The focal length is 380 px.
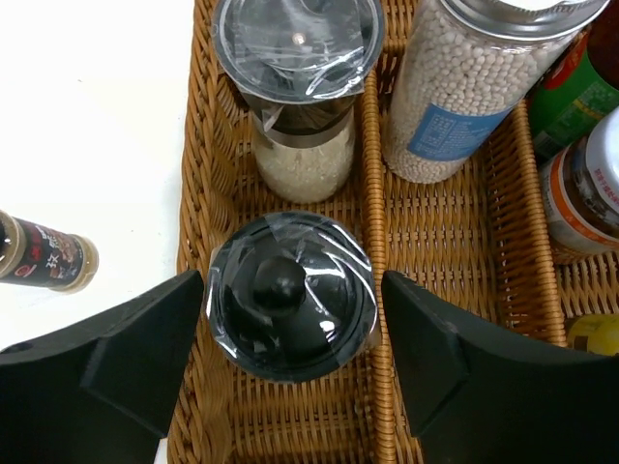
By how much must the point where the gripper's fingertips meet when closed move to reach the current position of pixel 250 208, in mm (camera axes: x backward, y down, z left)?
(-109, -36, 31)

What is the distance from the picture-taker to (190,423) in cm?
18.2

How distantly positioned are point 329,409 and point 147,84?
0.888ft

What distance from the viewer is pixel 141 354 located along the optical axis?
0.311 feet

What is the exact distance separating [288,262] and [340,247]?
43mm

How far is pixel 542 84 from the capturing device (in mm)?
218

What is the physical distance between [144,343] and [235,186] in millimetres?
174

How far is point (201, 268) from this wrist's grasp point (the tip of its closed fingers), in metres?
0.069

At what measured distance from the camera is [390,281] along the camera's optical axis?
136 millimetres

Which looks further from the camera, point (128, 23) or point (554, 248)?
point (128, 23)

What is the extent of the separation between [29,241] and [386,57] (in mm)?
230

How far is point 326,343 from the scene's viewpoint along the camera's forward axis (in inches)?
5.11

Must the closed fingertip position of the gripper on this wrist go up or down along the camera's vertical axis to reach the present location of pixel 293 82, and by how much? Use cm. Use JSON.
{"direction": "up", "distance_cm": 7.0}

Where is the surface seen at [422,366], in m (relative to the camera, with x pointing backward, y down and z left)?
(-0.100, 0.035, -0.032)

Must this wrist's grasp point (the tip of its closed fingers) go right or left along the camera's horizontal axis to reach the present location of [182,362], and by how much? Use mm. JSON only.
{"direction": "left", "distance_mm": 36}

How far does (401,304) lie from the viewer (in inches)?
4.70

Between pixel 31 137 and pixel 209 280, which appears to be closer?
pixel 209 280

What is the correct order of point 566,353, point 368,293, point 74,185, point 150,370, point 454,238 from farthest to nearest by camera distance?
point 74,185 → point 454,238 → point 368,293 → point 150,370 → point 566,353

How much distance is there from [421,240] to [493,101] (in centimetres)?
10.7

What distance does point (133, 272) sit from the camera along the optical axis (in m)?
0.261

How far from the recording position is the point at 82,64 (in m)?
0.300

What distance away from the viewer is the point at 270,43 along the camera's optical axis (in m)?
0.134

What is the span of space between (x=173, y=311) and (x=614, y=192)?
0.180 metres

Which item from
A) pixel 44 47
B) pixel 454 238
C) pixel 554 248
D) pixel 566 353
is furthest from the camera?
pixel 44 47

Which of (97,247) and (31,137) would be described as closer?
(97,247)

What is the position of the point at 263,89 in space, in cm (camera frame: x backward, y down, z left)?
(-13.1, -5.1, 1.3)

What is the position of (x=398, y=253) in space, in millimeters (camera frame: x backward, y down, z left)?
(-246, 11, -63)
